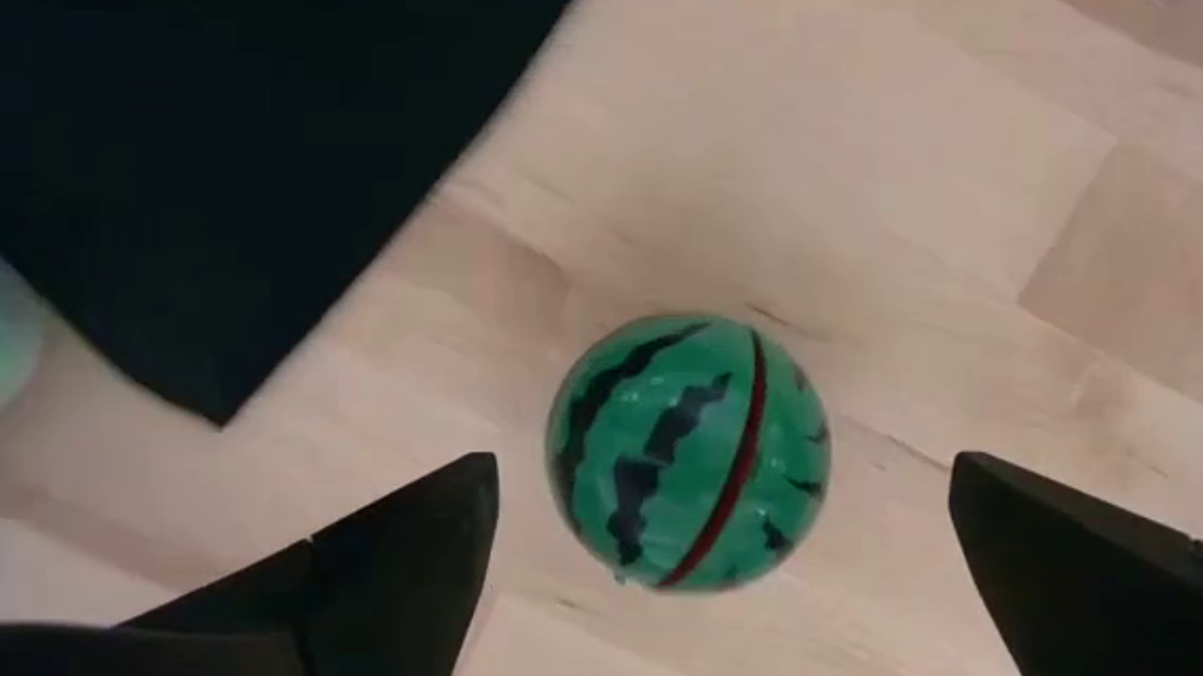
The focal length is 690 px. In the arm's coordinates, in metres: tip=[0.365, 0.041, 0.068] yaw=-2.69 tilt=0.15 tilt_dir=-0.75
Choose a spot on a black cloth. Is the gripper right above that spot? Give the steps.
Black cloth: pixel (242, 113)
Spot straight below the gripper: (734, 437)
Gap right in the picture: about -0.120 m
Gap up in the picture: about 0.064 m
Picture right, in the arm's axes = (cos(yaw), sin(yaw)) = (cos(-2.69), sin(-2.69)) = (-0.900, -0.436)
Picture up, in the arm's axes = (-sin(yaw), cos(yaw)) = (0.436, -0.900)
Move = gap right * picture right + gap up * picture up = -0.120 * (-0.900, -0.436) + 0.064 * (0.436, -0.900) = (0.136, -0.005) m
New position = tip + move = (0.365, 0.041) + (0.136, -0.005) = (0.501, 0.036) m
Length of the move = sqrt(0.136^2 + (-0.005)^2) = 0.136 m
Lined up (within 0.02 m)? 0.136 >= 0.02, so no
